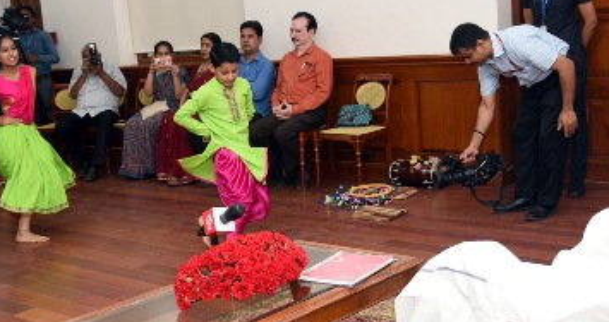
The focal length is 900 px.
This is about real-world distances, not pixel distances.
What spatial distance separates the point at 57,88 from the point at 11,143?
147 inches

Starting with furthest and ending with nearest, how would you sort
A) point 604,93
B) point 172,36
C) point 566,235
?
1. point 172,36
2. point 604,93
3. point 566,235

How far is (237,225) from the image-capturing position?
5.08 metres

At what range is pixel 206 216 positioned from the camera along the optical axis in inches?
186

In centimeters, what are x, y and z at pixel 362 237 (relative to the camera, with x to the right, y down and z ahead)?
(34, 46, 552)

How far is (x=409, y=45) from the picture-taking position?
688 cm

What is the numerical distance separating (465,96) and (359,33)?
1020 millimetres

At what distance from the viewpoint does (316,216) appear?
20.1ft

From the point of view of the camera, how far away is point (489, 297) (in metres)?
2.61

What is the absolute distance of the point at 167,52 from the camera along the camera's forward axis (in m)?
7.91

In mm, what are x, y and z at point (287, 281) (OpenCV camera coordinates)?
(-64, 424, 3196)

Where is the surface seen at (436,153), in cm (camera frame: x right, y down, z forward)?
(99, -6, 697)

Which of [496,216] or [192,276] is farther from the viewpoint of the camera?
[496,216]

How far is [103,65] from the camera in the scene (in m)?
9.06

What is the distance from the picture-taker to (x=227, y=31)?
27.1 ft

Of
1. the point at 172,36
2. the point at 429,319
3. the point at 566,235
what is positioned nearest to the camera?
the point at 429,319

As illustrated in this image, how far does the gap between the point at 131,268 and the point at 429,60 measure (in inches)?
110

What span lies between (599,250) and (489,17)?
4.25 m

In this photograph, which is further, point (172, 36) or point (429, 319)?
point (172, 36)

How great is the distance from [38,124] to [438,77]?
13.9ft

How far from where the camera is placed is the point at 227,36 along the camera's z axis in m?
8.31

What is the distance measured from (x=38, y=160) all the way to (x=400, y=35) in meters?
2.86

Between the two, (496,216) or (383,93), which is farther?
(383,93)
